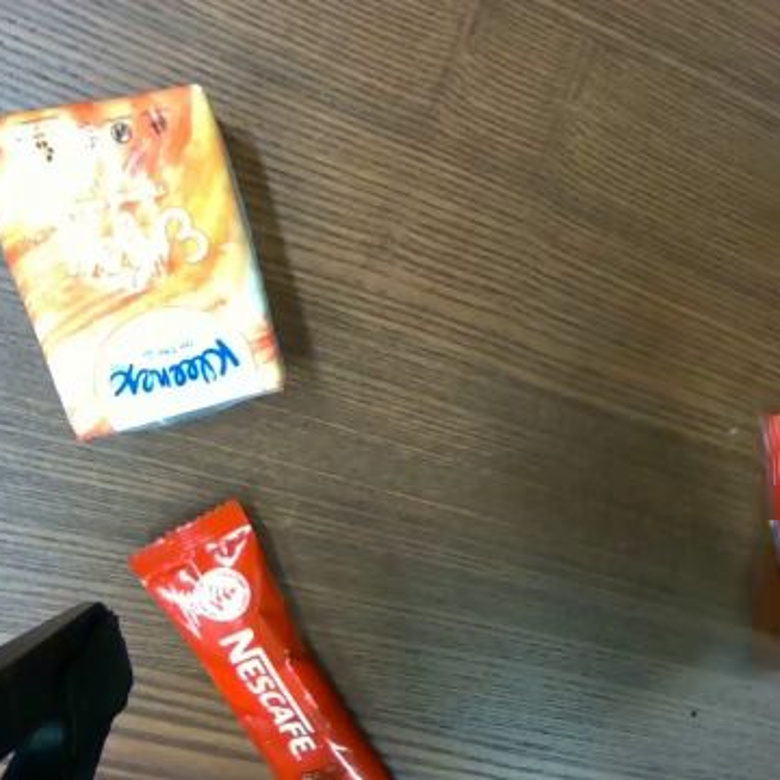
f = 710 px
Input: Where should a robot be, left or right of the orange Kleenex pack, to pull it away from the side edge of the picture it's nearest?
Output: right
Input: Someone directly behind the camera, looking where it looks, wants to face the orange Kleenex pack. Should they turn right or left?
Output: left
